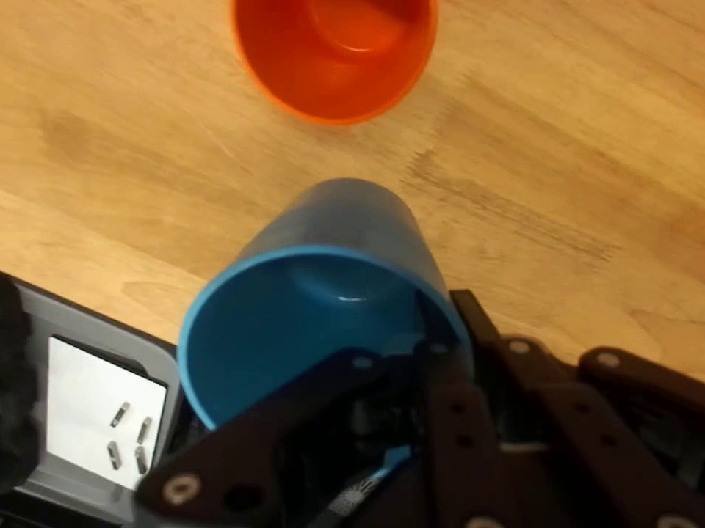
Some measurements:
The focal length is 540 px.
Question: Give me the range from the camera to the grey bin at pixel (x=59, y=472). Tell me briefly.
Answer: The grey bin at pixel (x=59, y=472) sits about 102.5 centimeters away.

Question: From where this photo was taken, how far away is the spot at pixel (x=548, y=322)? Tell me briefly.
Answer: About 35.4 centimeters.

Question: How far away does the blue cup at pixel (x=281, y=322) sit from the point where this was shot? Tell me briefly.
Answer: About 20.0 centimeters from the camera.

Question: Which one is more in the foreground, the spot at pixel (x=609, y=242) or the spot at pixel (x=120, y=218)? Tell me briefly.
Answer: The spot at pixel (x=609, y=242) is closer.

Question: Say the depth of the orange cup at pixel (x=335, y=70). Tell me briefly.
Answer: About 27.7 centimeters.

